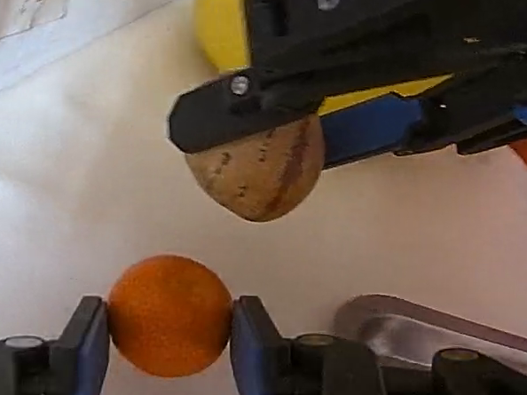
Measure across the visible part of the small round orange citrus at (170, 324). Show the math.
True size ~ 2.9 cm
Opposite edges: (170, 254), (170, 378)
Apparent size = 378 - 254 = 124 px
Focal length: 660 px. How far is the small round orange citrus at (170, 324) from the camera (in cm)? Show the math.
Distance from the camera = focal length * true size / apparent size = 660 * 2.9 / 124 = 15.4 cm
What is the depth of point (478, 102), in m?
0.185
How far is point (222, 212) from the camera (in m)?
0.295
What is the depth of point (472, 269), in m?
0.334
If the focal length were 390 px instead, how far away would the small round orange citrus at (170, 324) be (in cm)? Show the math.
Distance from the camera = focal length * true size / apparent size = 390 * 2.9 / 124 = 9.1 cm
